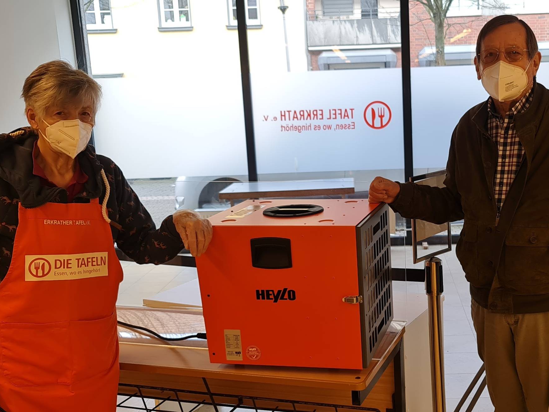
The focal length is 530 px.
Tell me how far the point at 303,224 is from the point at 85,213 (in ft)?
1.56

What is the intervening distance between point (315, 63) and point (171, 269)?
7.47ft

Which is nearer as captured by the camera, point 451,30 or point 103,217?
point 103,217

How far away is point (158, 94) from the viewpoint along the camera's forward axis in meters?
5.08

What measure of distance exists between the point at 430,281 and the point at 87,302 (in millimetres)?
792

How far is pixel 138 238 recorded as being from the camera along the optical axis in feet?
4.21

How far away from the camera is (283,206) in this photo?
125 centimetres

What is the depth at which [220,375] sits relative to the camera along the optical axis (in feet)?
3.82

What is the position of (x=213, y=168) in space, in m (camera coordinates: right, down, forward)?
(-0.60, -0.36, 5.16)

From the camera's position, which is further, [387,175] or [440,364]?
[387,175]

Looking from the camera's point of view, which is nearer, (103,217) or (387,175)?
(103,217)

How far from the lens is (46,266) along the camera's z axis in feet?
3.56

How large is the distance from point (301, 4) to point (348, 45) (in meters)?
0.57

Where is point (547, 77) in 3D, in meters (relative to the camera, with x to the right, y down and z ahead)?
(2.40, -1.13, 4.73)

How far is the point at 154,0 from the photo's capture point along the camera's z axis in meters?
4.97

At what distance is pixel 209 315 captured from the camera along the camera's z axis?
1135 mm

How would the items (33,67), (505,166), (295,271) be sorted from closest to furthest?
(295,271), (505,166), (33,67)

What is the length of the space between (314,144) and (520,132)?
3.85 metres

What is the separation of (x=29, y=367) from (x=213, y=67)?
418 centimetres

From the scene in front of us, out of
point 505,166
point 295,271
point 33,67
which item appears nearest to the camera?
point 295,271

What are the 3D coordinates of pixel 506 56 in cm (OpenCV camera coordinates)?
(55, -35, 128)

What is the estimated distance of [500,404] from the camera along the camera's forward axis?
1375mm

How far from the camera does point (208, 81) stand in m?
4.98
